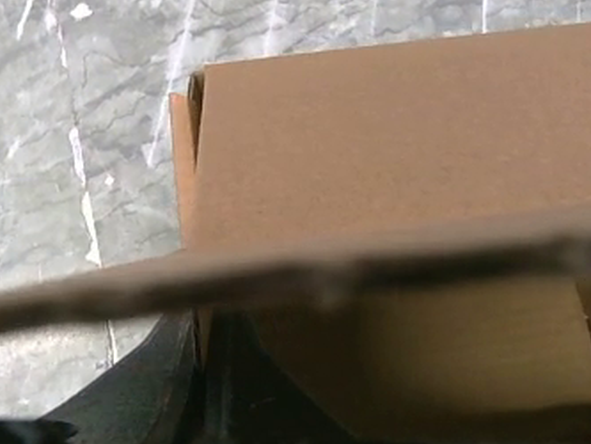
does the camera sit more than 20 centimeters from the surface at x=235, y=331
No.
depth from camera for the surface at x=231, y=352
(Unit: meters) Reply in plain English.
Measured from the camera, the surface at x=231, y=352 is 0.105 meters away.
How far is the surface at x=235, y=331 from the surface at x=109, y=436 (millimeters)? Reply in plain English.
The distance from the surface at x=235, y=331 to the surface at x=109, y=436 is 44 millimeters.
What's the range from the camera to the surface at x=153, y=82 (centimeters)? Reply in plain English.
The surface at x=153, y=82 has a depth from the camera of 22.9 centimeters.
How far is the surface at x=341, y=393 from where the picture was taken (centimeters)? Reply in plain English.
From the viewpoint of this photo, the surface at x=341, y=393 is 20.5 centimeters away.
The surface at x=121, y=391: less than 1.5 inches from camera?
No.
